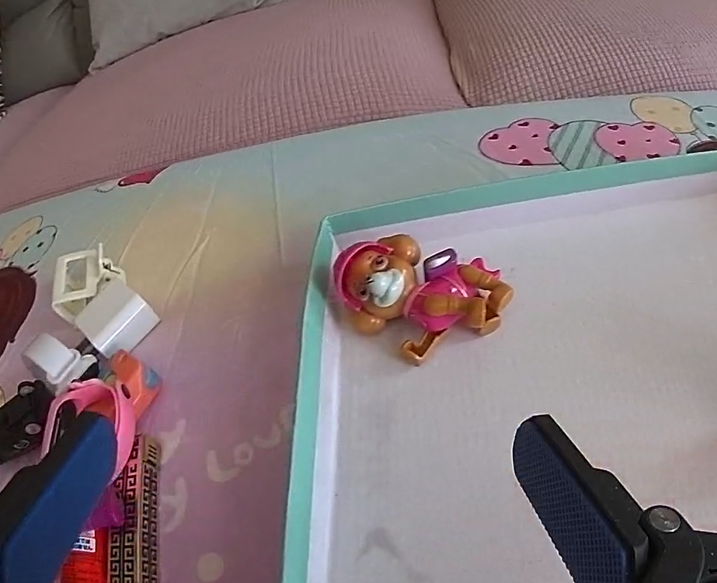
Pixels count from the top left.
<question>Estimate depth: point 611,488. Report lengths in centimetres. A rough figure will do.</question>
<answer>8 centimetres</answer>
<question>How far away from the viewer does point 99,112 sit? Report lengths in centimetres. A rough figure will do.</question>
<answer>58 centimetres</answer>
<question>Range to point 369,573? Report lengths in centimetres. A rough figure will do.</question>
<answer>16 centimetres</answer>
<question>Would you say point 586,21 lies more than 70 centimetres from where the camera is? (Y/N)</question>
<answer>N</answer>
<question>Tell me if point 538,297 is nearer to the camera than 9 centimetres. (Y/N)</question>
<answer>N</answer>
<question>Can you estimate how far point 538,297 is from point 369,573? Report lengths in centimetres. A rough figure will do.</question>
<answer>15 centimetres</answer>
